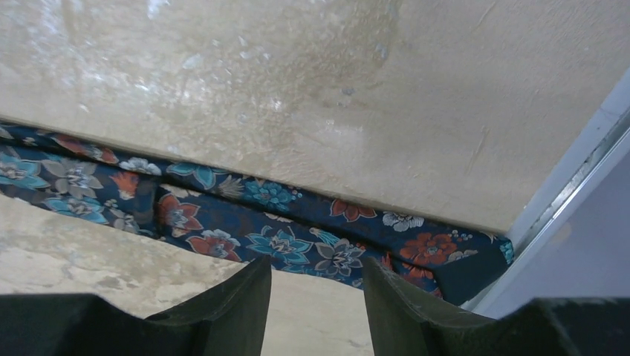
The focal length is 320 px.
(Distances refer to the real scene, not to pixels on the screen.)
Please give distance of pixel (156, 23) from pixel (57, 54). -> 5.9 cm
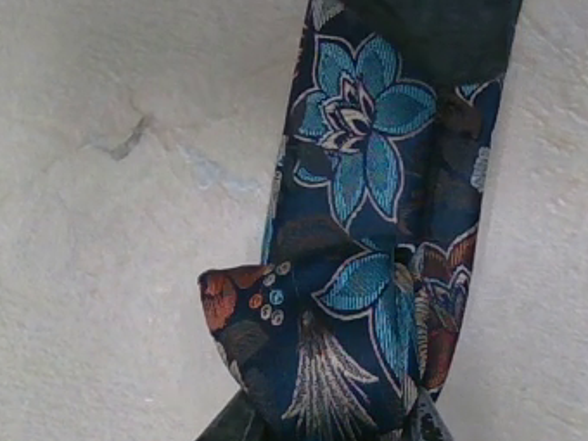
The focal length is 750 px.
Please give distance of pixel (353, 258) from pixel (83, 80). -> 8.9 cm
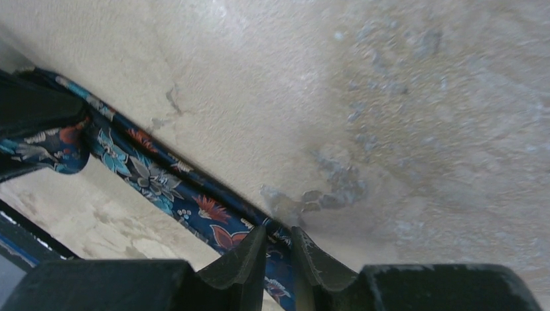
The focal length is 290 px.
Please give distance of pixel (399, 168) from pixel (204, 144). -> 9.3 cm
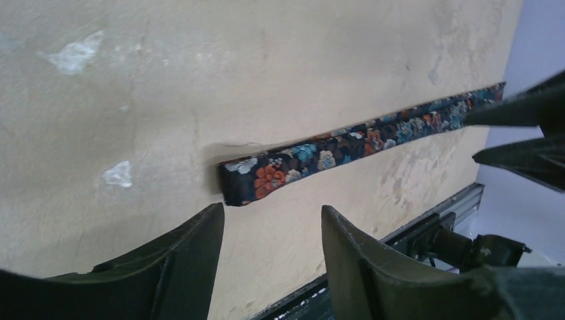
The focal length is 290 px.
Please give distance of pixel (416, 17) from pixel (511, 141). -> 53.3 cm
